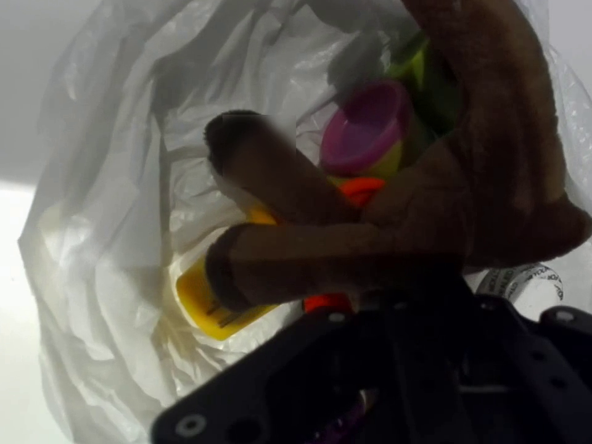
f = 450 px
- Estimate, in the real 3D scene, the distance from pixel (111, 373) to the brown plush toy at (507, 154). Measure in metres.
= 0.201
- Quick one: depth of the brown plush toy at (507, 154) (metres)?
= 0.122
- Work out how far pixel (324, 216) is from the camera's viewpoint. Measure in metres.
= 0.166
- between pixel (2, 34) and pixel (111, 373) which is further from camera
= pixel (111, 373)
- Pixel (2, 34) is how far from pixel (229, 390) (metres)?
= 0.174
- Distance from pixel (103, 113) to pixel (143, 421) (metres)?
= 0.146
